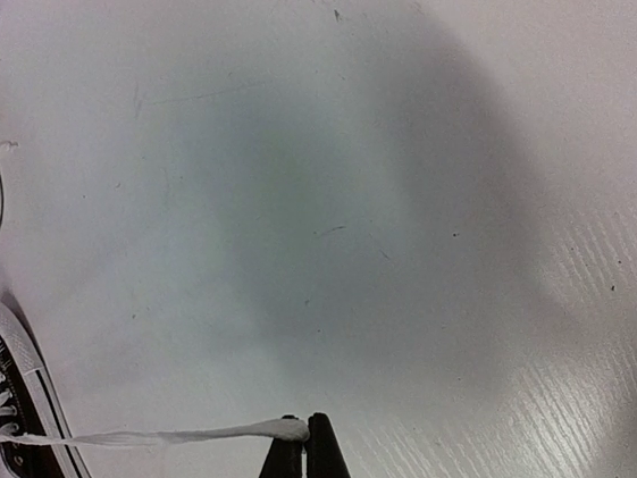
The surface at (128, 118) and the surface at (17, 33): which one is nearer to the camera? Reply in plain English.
Should be the surface at (128, 118).
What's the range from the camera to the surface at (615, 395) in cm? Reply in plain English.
About 10.9 centimetres.
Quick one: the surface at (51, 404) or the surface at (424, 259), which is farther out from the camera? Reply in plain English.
The surface at (51, 404) is the farther one.
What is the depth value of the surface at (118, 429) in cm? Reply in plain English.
About 22.3 centimetres.
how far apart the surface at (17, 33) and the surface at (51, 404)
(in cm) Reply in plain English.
Looks like 38.4 centimetres.
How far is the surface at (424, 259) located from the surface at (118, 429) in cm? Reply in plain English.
23.0 centimetres
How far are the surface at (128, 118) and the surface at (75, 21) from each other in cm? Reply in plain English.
The distance is about 14.0 centimetres.
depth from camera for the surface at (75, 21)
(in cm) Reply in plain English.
It's 24.1 centimetres away.
